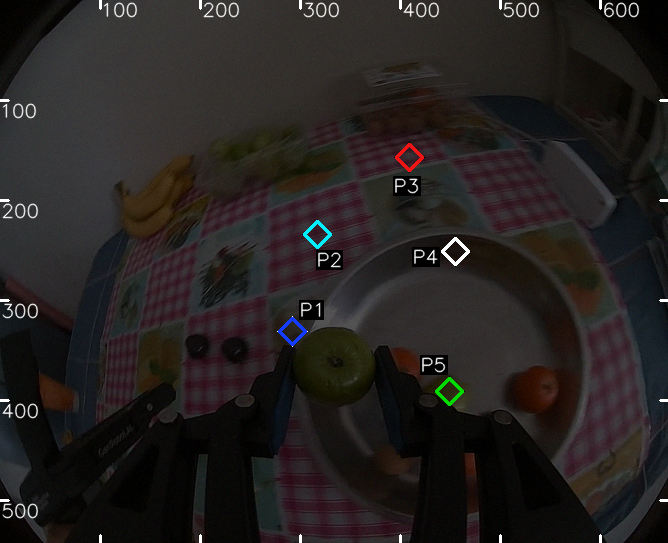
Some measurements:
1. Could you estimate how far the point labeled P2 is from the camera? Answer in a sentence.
Its depth is about 276 millimeters.
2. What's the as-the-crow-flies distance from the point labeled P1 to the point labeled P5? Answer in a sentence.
They're about 148 millimeters apart.
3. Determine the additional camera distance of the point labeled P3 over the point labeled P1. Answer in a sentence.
The gap is 51 millimeters.
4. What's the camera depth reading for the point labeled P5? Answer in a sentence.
That's 144 millimeters.
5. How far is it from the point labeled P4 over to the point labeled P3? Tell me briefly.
Best guess: 159 millimeters.
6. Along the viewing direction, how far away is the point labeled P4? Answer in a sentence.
It's 200 millimeters away.
